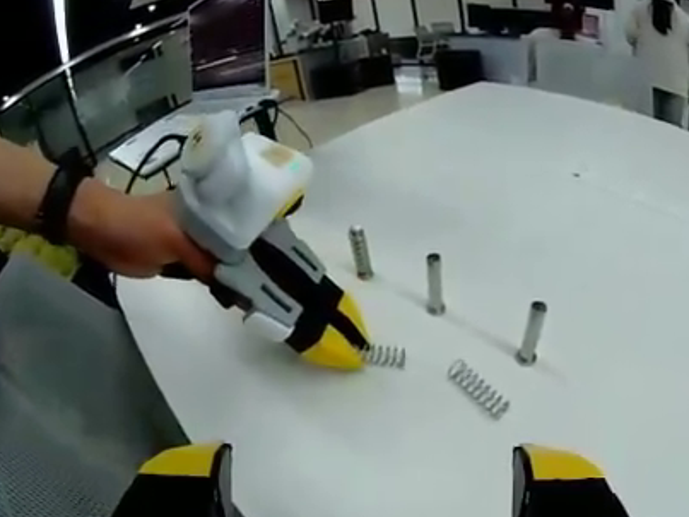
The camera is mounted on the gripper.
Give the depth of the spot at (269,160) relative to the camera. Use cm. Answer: 20.2 cm.
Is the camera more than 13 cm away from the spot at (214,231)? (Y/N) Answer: Y.
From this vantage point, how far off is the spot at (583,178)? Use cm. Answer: 45.5 cm.
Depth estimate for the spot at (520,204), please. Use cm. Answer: 42.5 cm.
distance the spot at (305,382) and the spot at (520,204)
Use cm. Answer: 34.2 cm.
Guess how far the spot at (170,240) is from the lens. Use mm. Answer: 217 mm.
